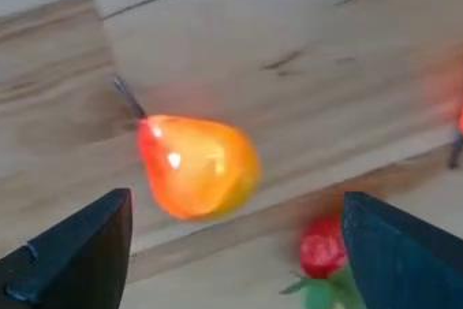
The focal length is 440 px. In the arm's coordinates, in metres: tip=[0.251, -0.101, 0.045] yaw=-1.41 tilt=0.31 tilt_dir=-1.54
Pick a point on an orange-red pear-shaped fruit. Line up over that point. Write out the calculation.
Orange-red pear-shaped fruit: pixel (198, 152)
Going straight down, the gripper lands at: (222, 195)
Error right in the image ≈ -0.004 m
Error up in the image ≈ 0.011 m
Image right, in the arm's axes = (cos(yaw), sin(yaw)) = (cos(-1.41), sin(-1.41)) = (0.160, -0.987)
Image up, in the arm's axes = (-sin(yaw), cos(yaw)) = (0.987, 0.160)
Move = error right × image right + error up × image up = -0.004 × (0.160, -0.987) + 0.011 × (0.987, 0.160) = (0.010, 0.006) m
Goal = tip + move = (0.251, -0.101) + (0.010, 0.006) = (0.261, -0.095) m
Distance to move = √(0.010² + 0.006²) = 0.012 m
Lined up before the move (within 0.02 m)? 0.012 < 0.02, so yes
